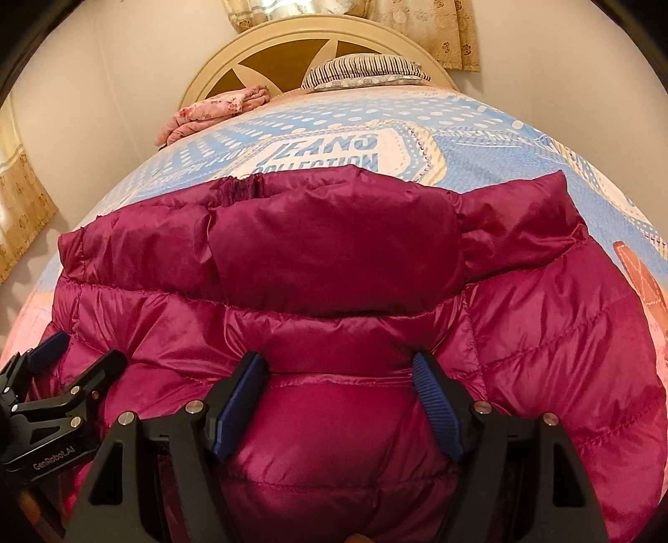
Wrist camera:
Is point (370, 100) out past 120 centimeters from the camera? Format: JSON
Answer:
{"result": false}
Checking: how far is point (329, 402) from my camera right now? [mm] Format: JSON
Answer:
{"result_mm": 95}
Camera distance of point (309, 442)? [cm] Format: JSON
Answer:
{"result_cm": 7.9}
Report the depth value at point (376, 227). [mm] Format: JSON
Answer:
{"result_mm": 99}
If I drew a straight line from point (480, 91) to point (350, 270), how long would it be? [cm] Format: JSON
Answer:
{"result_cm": 172.9}
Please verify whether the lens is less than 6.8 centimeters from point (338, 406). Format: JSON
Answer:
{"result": false}
